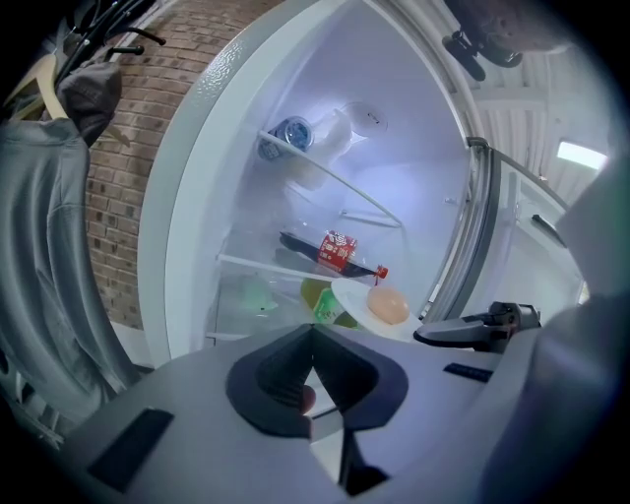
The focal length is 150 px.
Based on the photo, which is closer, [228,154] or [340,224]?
[228,154]

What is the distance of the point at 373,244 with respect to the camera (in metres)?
0.45

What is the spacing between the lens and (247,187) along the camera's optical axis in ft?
1.41

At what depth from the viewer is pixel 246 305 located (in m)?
0.36

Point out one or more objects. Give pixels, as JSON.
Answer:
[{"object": "plate", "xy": [354, 294]}]

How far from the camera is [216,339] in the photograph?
0.23m

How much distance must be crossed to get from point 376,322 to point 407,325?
1.93 inches

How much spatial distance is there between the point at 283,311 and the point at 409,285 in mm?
360

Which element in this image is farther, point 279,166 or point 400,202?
point 400,202

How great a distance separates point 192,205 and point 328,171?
9.18 inches

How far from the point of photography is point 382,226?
1.440 ft

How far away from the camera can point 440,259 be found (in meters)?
0.28

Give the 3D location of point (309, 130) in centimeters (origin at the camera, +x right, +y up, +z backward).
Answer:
(-0.8, 23.0, -23.6)

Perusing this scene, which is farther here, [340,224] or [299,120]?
[340,224]

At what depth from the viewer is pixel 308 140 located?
244 millimetres

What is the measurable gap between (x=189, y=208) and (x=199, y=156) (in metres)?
0.03

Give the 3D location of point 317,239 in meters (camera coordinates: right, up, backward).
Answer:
(0.010, 0.032, -0.390)

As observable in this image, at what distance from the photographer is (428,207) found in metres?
0.33
